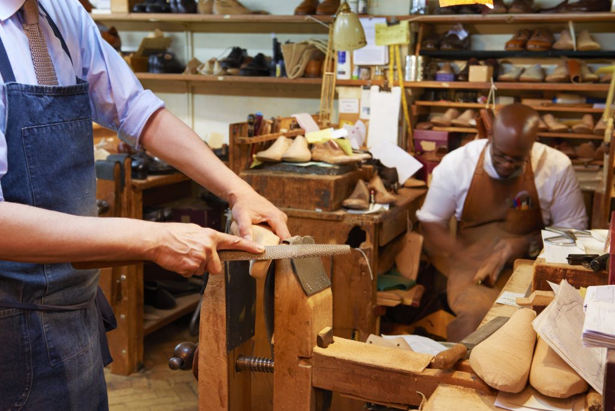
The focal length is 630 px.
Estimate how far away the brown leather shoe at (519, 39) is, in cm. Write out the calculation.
Opposite edges: (504, 49), (532, 31)
True span parallel to the image plane ≈ 24.6 cm
Apparent span = √((532 − 504)² + (49 − 31)²) = 33 px
Depth = focal length × true span ÷ apparent span = 630 × 24.6 ÷ 33 = 469.6 cm
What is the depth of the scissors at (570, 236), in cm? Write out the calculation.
Opposite edges: (542, 230), (590, 234)
True span parallel to the image plane ≈ 17.6 cm
Apparent span = √((590 − 542)² + (234 − 230)²) = 48 px
Depth = focal length × true span ÷ apparent span = 630 × 17.6 ÷ 48 = 231.0 cm
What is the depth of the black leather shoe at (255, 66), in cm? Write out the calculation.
Opposite edges: (240, 69), (270, 69)
True span parallel to the image plane ≈ 26.2 cm
Apparent span = 270 − 240 = 30 px
Depth = focal length × true span ÷ apparent span = 630 × 26.2 ÷ 30 = 550.2 cm
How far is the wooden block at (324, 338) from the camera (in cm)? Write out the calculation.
Opposite edges: (325, 327), (325, 348)
True span parallel to the image plane ≈ 4.9 cm
Apparent span = 348 − 327 = 21 px
Depth = focal length × true span ÷ apparent span = 630 × 4.9 ÷ 21 = 147.0 cm
